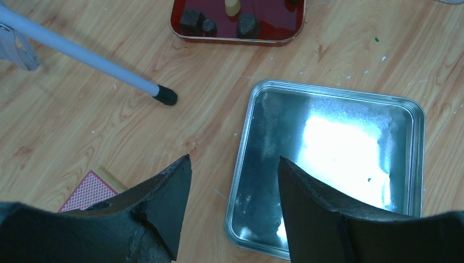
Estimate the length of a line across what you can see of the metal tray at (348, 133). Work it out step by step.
Real size: about 19.0 cm
Opposite edges: (236, 163), (421, 188)
Apparent size = sqrt((421 - 236)^2 + (188 - 163)^2) = 187 px
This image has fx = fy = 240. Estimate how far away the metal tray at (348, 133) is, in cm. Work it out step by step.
Distance from the camera = focal length * real size / apparent size = 240 * 19.0 / 187 = 24.4 cm
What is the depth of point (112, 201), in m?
0.080
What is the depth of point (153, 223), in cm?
8.0
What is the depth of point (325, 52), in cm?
28.5
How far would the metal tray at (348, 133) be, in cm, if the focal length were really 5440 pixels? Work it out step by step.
Distance from the camera = focal length * real size / apparent size = 5440 * 19.0 / 187 = 552.7 cm
